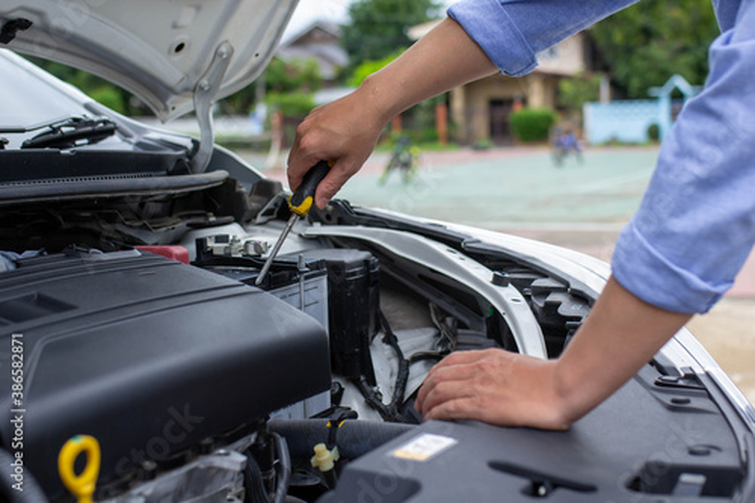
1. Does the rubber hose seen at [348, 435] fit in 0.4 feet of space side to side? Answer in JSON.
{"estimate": true}
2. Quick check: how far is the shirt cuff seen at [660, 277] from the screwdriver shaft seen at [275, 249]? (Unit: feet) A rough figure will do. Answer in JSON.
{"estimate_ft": 2}
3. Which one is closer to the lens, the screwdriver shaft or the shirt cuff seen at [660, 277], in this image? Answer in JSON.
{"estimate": "shirt cuff"}
